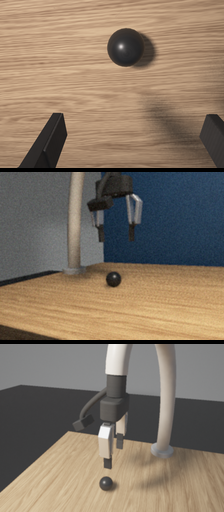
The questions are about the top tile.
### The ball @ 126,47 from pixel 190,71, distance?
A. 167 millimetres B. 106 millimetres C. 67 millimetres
B.

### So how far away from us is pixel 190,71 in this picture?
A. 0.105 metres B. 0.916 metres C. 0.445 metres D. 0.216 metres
D.

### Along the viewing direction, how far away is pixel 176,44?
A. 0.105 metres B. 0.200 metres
B.

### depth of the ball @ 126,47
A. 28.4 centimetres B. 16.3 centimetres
B.

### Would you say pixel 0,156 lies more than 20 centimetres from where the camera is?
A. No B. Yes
B.

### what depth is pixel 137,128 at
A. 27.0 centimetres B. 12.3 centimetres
A.

